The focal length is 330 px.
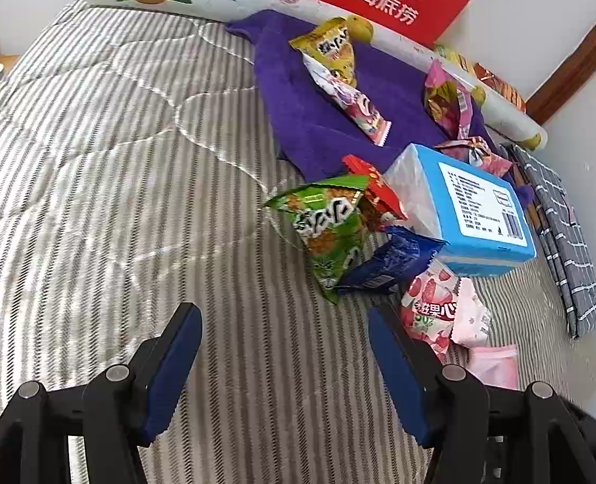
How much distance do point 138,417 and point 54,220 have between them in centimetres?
15.0

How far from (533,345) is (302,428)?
299 millimetres

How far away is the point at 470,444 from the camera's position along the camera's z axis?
5.2 cm

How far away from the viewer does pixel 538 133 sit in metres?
0.533

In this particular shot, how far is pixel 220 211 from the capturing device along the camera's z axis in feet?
0.675

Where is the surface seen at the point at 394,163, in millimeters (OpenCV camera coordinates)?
(79, -64, 253)

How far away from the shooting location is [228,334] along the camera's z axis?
6.73 inches

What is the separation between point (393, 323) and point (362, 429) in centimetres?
11.9

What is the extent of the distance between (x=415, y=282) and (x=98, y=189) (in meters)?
0.216

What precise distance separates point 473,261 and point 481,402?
20.5 centimetres

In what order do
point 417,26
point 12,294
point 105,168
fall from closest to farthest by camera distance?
point 12,294 → point 105,168 → point 417,26

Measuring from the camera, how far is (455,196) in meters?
0.222

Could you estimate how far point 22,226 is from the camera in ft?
0.462

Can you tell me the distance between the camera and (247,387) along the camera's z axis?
0.531 ft

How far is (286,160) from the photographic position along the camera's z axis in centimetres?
25.0

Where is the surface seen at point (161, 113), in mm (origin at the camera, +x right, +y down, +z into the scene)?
(-106, -99, 222)

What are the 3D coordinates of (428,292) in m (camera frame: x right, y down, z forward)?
(0.096, 0.038, 0.222)

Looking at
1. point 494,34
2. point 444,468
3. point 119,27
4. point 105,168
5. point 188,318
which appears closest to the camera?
point 444,468

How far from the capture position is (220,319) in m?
0.173

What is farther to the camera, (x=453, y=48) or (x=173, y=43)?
(x=453, y=48)

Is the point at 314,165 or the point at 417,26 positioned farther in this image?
the point at 417,26

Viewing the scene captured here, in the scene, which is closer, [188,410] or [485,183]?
[188,410]

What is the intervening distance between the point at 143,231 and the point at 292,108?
13.1 centimetres
